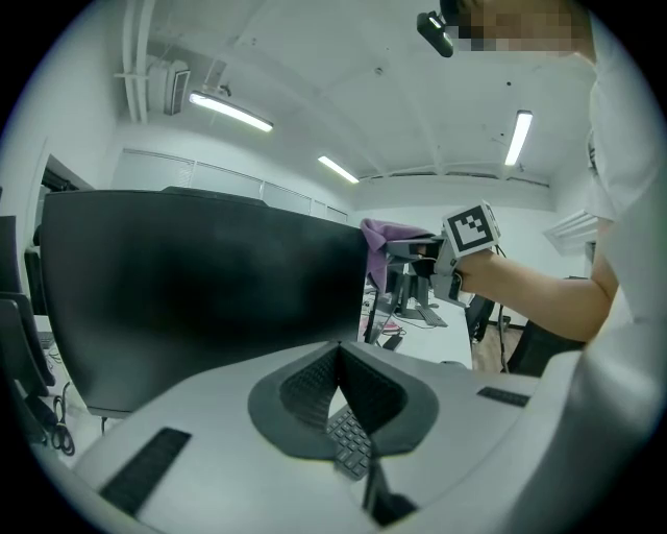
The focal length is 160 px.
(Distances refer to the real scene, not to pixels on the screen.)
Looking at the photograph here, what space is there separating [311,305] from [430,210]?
13.459ft

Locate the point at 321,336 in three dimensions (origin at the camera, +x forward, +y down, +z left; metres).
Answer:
(0.274, 0.132, 0.027)

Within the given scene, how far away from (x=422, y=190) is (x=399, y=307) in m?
3.659

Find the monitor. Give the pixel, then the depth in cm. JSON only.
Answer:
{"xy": [198, 292], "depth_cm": 15.2}

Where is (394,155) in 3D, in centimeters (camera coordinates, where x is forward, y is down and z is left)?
(316.9, -258.0, -138.2)

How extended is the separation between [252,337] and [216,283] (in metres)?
0.092

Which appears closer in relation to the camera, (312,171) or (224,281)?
(224,281)

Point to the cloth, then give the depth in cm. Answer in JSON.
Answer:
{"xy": [391, 235], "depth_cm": 29.7}

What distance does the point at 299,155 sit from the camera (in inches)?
118.73

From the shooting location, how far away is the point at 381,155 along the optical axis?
326.4 cm

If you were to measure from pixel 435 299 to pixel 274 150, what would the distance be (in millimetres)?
3629

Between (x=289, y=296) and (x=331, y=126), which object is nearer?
(x=289, y=296)

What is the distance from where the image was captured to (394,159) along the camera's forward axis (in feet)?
10.797

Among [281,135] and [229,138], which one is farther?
[281,135]

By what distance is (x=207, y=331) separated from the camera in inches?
6.31

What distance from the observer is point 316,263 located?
25.0cm

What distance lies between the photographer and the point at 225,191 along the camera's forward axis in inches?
82.50

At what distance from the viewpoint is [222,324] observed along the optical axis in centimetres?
17.2

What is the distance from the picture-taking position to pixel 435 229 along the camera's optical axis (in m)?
3.275
